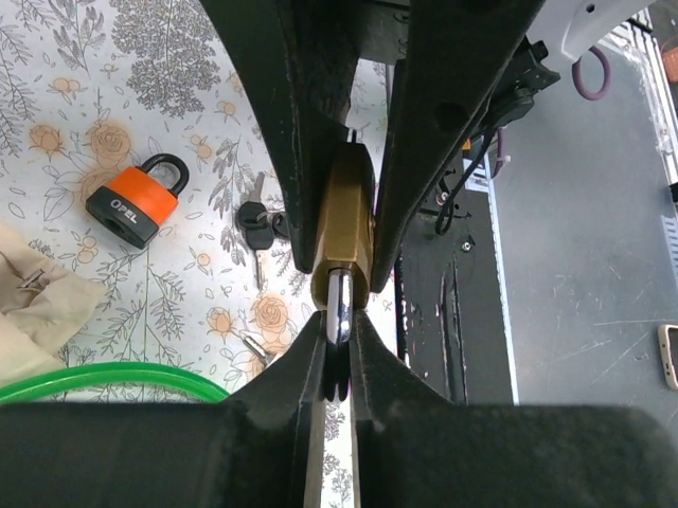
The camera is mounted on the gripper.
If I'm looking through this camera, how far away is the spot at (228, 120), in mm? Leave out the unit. 381
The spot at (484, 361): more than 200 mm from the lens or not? yes
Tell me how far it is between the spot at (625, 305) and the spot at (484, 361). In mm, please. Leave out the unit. 254
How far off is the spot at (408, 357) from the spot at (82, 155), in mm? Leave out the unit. 297
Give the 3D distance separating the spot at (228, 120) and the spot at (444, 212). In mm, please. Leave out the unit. 216
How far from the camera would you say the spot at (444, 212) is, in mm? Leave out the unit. 443
